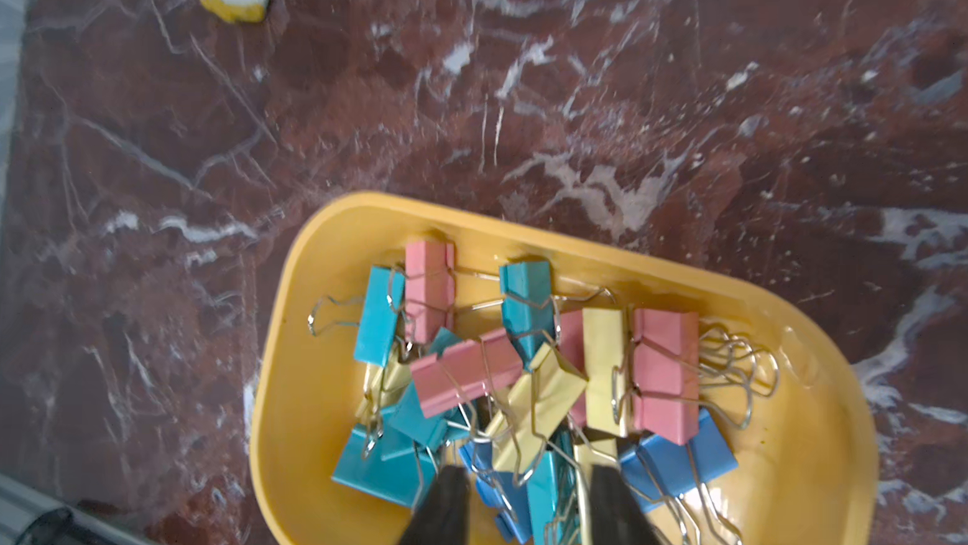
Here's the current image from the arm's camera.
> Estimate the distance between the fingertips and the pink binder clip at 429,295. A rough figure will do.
0.14 metres.
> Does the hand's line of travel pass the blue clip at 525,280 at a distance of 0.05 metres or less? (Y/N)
Y.
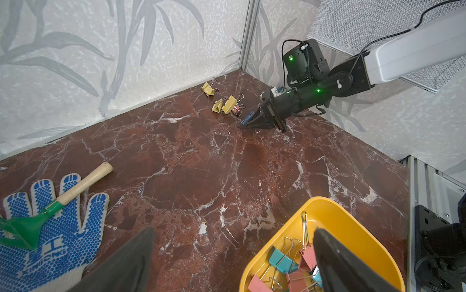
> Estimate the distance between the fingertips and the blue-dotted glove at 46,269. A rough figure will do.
0.31 metres.
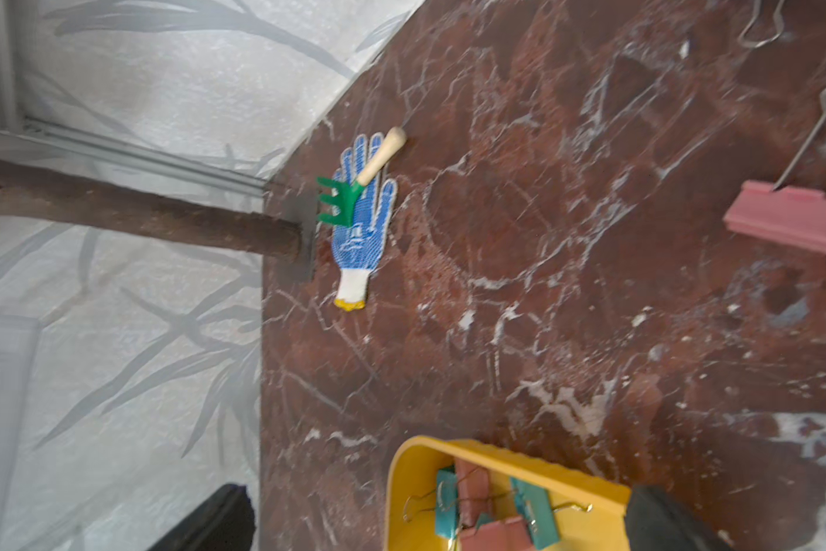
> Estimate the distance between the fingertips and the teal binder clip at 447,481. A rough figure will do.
0.27 metres.
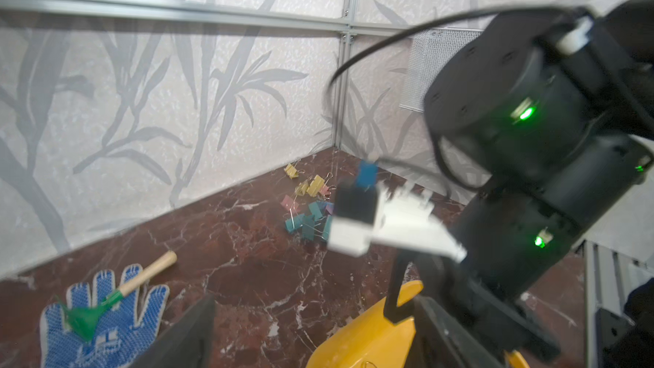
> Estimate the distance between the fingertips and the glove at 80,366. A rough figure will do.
0.40 metres.
